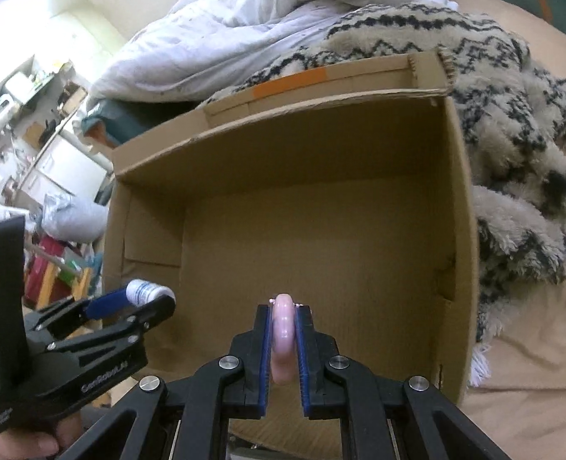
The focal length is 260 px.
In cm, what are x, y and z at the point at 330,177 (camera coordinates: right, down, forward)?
(4.0, -4.5, 21.5)

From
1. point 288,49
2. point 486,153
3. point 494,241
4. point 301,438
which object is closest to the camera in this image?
point 301,438

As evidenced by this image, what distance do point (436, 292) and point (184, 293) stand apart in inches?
10.29

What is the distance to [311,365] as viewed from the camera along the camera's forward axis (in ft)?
0.23

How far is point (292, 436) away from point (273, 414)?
28 millimetres

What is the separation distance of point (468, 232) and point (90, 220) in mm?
2122

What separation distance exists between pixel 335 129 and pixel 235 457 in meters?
0.25

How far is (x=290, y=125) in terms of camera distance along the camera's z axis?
0.469ft

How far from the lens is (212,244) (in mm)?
275

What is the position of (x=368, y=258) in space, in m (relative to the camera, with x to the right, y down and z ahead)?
(0.068, 0.022, 0.196)

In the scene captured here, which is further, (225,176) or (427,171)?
(225,176)

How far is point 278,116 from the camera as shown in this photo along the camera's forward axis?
13.5 centimetres

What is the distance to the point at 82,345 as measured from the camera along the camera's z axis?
0.11 metres

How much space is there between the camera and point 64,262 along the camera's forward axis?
1137 millimetres

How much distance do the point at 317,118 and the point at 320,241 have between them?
0.11 meters

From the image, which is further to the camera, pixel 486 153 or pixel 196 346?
pixel 196 346

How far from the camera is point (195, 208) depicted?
29.7 cm

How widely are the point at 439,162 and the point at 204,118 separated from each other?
0.32 m

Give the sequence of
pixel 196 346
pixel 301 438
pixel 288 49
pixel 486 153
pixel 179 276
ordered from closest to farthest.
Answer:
pixel 301 438
pixel 486 153
pixel 196 346
pixel 179 276
pixel 288 49

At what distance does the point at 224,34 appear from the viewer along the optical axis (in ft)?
1.41

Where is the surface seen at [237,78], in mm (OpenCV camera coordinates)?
(-91, -311, 453)

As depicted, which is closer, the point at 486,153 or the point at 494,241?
the point at 494,241

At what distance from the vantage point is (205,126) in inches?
13.71
